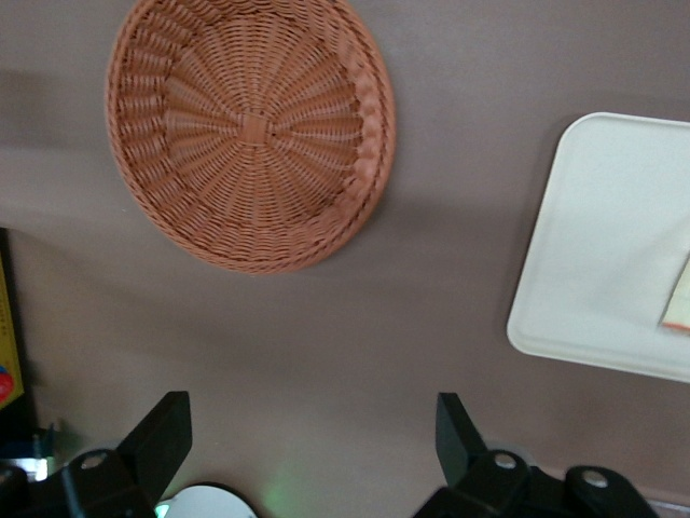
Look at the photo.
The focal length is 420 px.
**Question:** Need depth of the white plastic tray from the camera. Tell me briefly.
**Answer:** The camera is 43.9 cm from the white plastic tray.

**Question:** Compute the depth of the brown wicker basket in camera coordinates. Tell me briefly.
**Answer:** Estimated at 44.3 cm.

